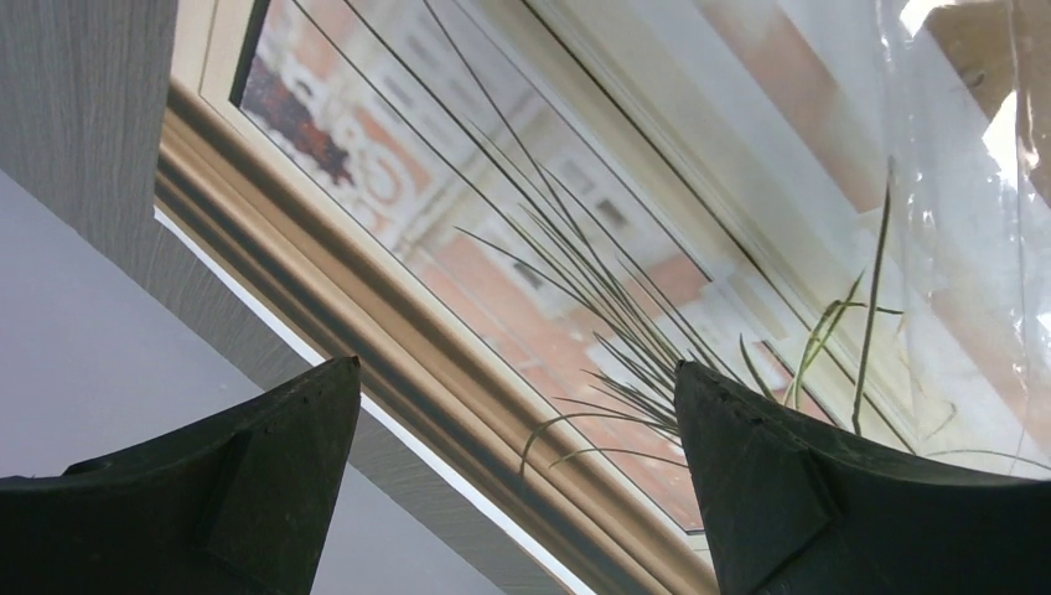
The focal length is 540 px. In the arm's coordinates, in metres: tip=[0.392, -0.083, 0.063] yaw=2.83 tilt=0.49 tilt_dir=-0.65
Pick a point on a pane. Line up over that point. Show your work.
Pane: at (360, 123)
Where the gripper would land: (572, 283)
Offset right in the picture: about -0.075 m
Offset up in the picture: about 0.042 m
Picture right, in the arm's axes = (cos(yaw), sin(yaw)) = (cos(2.83), sin(2.83)) = (-0.952, 0.307)
Picture up, in the arm's axes = (-sin(yaw), cos(yaw)) = (-0.307, -0.952)
Move = offset right * picture right + offset up * picture up = -0.075 * (-0.952, 0.307) + 0.042 * (-0.307, -0.952) = (0.059, -0.063) m
Goal = tip + move = (0.392, -0.083) + (0.059, -0.063) = (0.451, -0.146) m
Distance to move = sqrt(0.059^2 + (-0.063)^2) = 0.086 m
Lined up before the move (within 0.02 m)? 0.086 >= 0.02, so no
